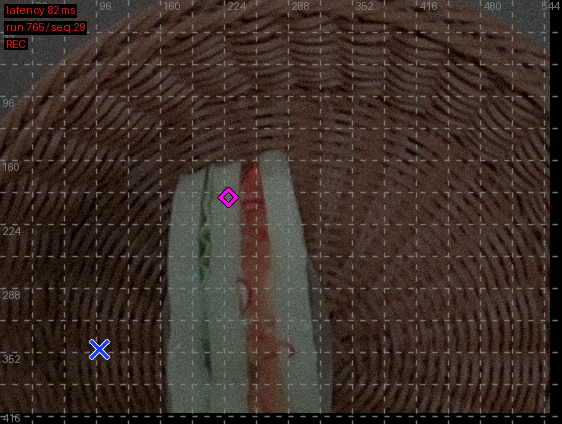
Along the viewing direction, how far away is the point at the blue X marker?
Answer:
324 mm.
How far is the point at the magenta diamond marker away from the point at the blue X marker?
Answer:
103 mm.
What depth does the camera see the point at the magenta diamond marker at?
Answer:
276 mm.
